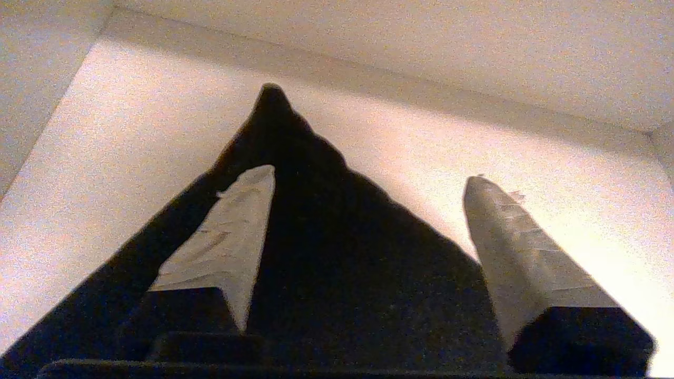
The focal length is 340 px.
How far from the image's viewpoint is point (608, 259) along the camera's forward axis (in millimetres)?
397

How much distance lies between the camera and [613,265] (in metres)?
0.397

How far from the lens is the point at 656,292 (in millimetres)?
395

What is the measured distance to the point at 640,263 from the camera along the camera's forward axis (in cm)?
40.7
